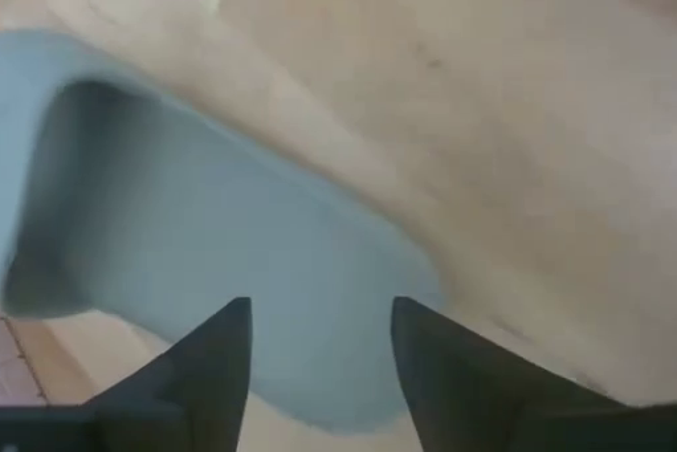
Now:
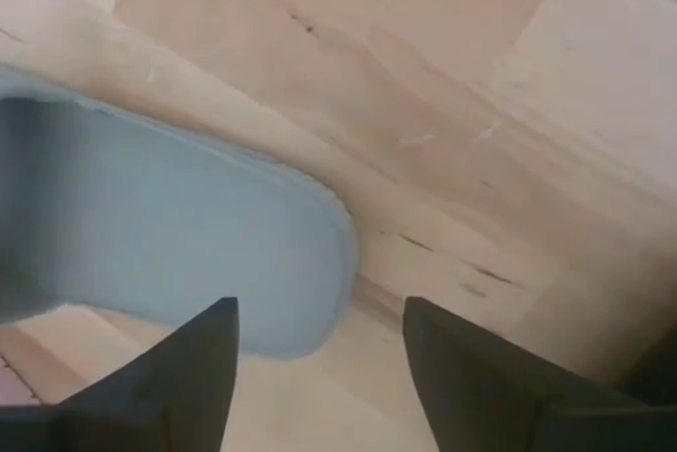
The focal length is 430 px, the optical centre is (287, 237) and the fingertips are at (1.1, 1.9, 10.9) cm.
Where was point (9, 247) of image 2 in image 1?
[54, 239]
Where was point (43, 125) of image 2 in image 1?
[119, 116]
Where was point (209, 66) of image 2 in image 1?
[310, 85]
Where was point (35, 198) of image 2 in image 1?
[93, 191]
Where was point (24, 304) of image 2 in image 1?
[53, 302]
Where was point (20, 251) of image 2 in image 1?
[63, 245]
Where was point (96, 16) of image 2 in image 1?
[200, 15]
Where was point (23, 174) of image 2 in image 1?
[87, 163]
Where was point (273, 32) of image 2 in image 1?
[391, 61]
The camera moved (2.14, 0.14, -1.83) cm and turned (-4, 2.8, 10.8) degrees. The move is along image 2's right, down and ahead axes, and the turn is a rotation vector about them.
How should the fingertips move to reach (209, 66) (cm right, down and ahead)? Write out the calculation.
Match in image 1: (310, 85)
Lens distortion: small
With the camera's turn undone = (310, 85) rotated by (4, -2.8, -10.8) degrees = (257, 51)
Disparity in x = 257 - 209 = 48 px
Pixels from centre = 257 - 287 = -30 px
Depth = (focal length · move right - pixels from centre · move ahead) / disparity = (430 · 2.14 - (-30) · (-1.83)) / 48 = (920.2 - 54.9) / 48 = 865.3 / 48 = 18.0 cm
Right of the camera = (x - centre x) · depth / focal length = (209 - 287) · 18.0 / 430 = -3.3 cm
Down from the camera = (y - centre y) · depth / focal length = (66 - 237) · 18.0 / 430 = -7.2 cm
Offset = (right, down, depth) - fingertips = (-3.3, -7.2, 18.0) - (1.1, 1.9, 10.9) = (-4.4, -9.1, 7.1) cm
Between the fingers? no
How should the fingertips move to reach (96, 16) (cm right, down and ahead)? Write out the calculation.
Match in image 1: (200, 15)
Lens distortion: small
With the camera's turn undone = (200, 15) rotated by (4, -2.8, -10.8) degrees = (129, -4)
Disparity in x = 129 - 96 = 33 px
Pixels from centre = 129 - 287 = -158 px
Depth = (focal length · move right - pixels from centre · move ahead) / disparity = (430 · 2.14 - (-158) · (-1.83)) / 33 = (920.2 - 289.14) / 33 = 631.06 / 33 = 19.1 cm
Right of the camera = (x - centre x) · depth / focal length = (96 - 287) · 19.1 / 430 = -8.5 cm
Down from the camera = (y - centre y) · depth / focal length = (16 - 237) · 19.1 / 430 = -9.8 cm
Offset = (right, down, depth) - fingertips = (-8.5, -9.8, 19.1) - (1.1, 1.9, 10.9) = (-9.6, -11.7, 8.2) cm
Between the fingers? no
